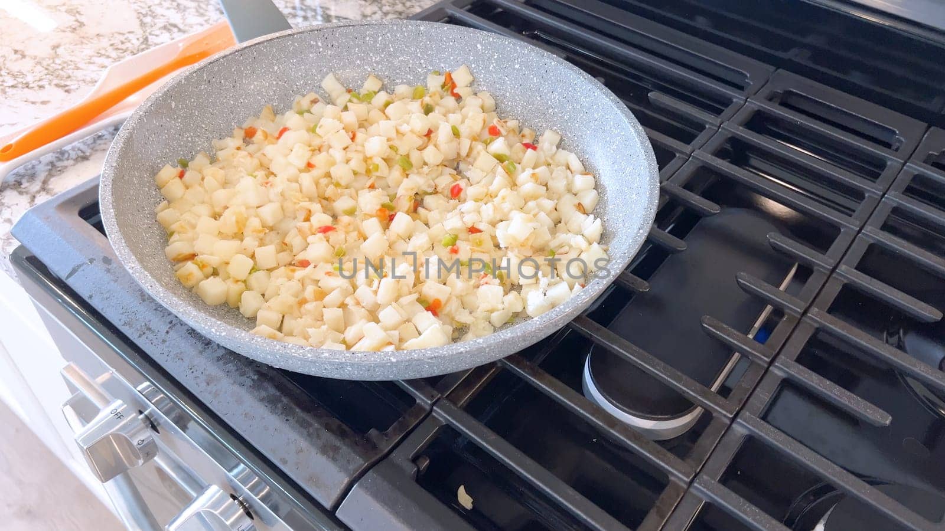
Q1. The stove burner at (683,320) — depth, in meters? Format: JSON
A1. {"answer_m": 0.448}

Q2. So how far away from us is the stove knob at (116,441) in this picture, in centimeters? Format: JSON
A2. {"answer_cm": 45.7}

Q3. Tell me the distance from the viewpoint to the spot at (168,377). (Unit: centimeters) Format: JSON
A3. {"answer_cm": 42.3}

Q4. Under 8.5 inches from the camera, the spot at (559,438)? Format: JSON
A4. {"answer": false}

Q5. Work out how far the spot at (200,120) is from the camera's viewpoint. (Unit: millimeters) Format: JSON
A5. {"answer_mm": 505}

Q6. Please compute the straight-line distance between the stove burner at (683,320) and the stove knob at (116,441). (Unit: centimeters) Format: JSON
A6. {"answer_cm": 29.6}

